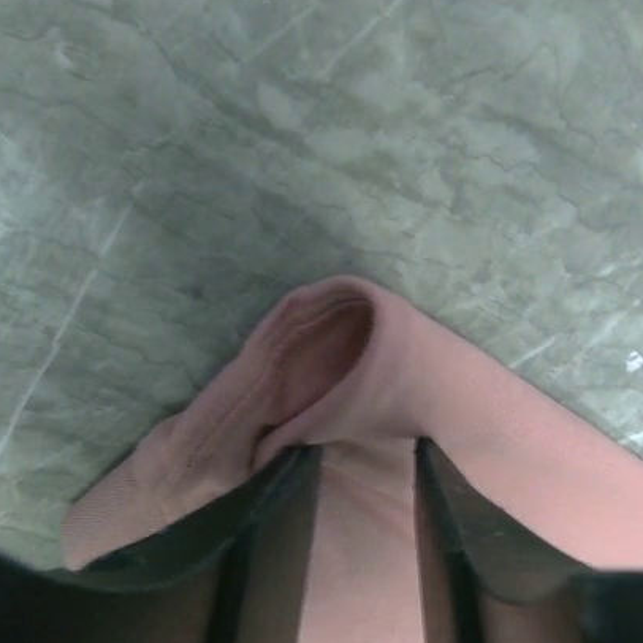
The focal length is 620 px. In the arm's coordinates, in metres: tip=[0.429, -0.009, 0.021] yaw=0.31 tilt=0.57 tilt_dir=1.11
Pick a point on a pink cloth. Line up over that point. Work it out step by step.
Pink cloth: at (346, 368)
Going straight down, the gripper lands at: (358, 444)
Error right in the picture ≈ -0.003 m
Error up in the picture ≈ 0.021 m
Picture right, in the arm's axes = (cos(yaw), sin(yaw)) = (cos(0.31), sin(0.31)) = (0.952, 0.305)
Picture up, in the arm's axes = (-sin(yaw), cos(yaw)) = (-0.305, 0.952)
Move = error right × picture right + error up × picture up = -0.003 × (0.952, 0.305) + 0.021 × (-0.305, 0.952) = (-0.009, 0.019) m
New position = tip + move = (0.429, -0.009) + (-0.009, 0.019) = (0.420, 0.010) m
Distance to move = √((-0.009)² + 0.019²) = 0.021 m
Lined up to begin with (within 0.02 m)? 0.021 ≥ 0.02, so no
